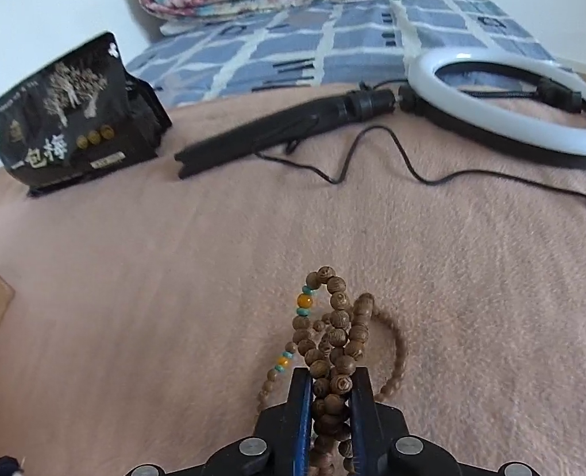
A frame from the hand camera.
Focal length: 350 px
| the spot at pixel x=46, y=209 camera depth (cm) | 37 |
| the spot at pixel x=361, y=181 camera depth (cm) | 26 |
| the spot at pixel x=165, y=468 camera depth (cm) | 15 |
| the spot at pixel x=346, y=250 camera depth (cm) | 22 |
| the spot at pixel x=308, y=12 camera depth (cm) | 73 |
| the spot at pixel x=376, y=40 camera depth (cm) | 52 |
